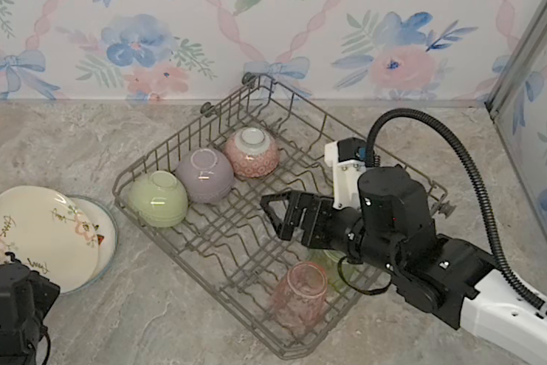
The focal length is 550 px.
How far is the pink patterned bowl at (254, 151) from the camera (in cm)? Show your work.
Edge pixels: (235, 132), (273, 170)
True size ≈ 10.6 cm
Size in pixels = √((273 - 235)² + (170 - 132)²) = 54 px
Depth = focal length × true size / size in pixels = 550 × 10.6 / 54 = 108.0 cm
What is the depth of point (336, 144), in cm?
71.8
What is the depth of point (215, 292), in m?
0.88
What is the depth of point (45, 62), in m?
1.18
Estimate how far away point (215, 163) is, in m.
1.03
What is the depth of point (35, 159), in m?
1.13
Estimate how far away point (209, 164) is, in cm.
103.5
